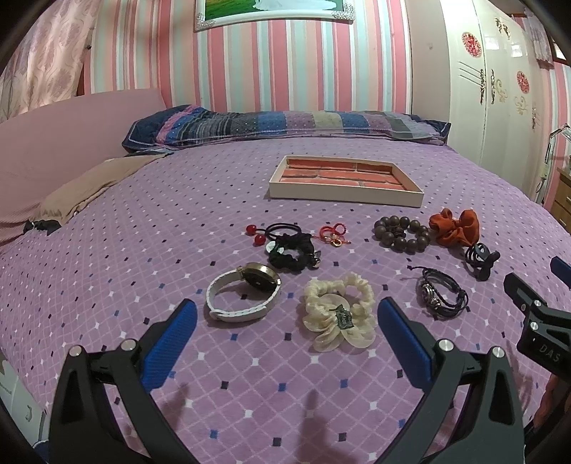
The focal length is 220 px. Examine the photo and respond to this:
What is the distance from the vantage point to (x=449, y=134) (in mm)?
1101

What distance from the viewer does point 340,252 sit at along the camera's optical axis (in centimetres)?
29.0

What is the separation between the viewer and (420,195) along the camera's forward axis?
394 millimetres

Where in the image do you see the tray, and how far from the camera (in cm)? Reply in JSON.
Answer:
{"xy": [345, 193], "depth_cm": 42.1}

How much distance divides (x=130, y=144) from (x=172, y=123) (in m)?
0.322

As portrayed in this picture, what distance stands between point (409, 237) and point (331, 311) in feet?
0.690

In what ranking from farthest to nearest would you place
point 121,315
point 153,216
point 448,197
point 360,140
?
point 360,140 → point 448,197 → point 153,216 → point 121,315

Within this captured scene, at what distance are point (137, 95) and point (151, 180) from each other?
4.099 ft

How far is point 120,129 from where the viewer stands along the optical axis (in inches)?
40.73

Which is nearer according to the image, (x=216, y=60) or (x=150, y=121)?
(x=150, y=121)

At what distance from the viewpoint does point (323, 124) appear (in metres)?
1.136

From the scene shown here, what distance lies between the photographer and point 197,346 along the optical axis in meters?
0.182

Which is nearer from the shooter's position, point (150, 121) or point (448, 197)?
point (448, 197)

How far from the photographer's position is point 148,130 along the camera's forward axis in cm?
116.2

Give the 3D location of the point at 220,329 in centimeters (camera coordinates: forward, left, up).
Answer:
(19.9, 6.6, -9.5)

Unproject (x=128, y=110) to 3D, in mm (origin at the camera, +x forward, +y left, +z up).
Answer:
(1097, 1144, 898)

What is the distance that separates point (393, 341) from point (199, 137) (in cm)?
135.8

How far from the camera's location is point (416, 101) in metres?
1.421
